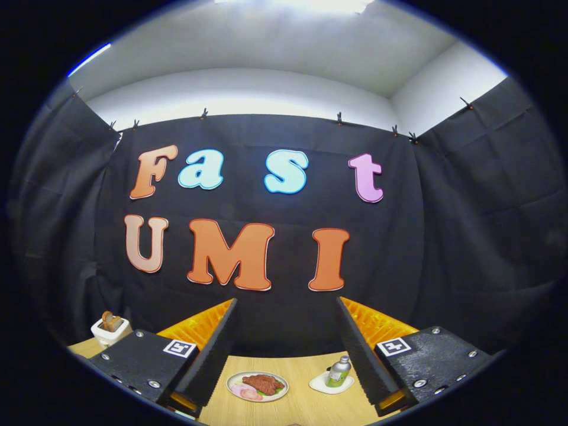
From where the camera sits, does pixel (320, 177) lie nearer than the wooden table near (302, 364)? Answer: no
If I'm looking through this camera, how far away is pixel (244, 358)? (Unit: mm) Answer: about 579 millimetres
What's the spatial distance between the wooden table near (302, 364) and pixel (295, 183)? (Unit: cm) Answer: about 90.0 centimetres
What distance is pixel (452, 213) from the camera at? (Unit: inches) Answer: about 30.4 inches
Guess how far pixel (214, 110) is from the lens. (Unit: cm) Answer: about 119.6 centimetres
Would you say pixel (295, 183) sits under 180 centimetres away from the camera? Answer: yes
